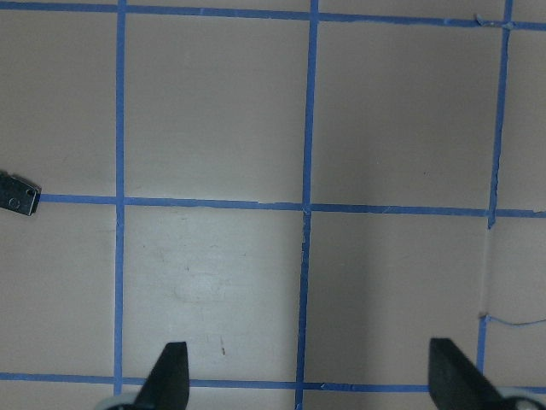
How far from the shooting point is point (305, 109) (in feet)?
1.653

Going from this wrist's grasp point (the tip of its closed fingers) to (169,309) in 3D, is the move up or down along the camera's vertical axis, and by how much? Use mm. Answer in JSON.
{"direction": "down", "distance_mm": 78}

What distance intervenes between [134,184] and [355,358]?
369 millimetres

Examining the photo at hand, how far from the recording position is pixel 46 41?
0.491m

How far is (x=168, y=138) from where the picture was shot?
1.652ft

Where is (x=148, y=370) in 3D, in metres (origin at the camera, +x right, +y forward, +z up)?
(-0.169, 0.526, -0.217)

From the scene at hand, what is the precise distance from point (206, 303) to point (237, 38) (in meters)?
0.342

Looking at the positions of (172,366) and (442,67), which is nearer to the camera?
(172,366)

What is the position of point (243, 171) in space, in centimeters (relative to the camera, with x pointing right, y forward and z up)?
(-4.1, 50.8, 4.5)

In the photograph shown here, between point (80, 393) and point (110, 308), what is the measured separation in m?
0.123

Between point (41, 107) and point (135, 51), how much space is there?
0.138m

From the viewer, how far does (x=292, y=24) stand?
495 mm

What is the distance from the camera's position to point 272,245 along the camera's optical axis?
1.693 ft

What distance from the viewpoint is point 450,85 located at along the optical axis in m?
0.505

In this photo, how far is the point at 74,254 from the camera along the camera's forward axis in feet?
1.681

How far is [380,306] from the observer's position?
525 mm

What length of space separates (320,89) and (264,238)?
0.668ft

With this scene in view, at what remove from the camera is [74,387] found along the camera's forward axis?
1.724 feet

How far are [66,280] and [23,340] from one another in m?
0.100

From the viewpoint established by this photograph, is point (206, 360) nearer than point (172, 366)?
No

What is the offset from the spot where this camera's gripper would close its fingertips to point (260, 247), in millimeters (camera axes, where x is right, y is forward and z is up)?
(-32, 356, 4)

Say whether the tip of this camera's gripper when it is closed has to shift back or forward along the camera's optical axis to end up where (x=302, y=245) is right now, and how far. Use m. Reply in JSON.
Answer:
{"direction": "forward", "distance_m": 0.357}

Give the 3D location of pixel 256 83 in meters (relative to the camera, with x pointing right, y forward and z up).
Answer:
(-0.024, 0.500, 0.156)

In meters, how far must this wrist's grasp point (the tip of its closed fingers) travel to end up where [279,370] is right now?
0.402
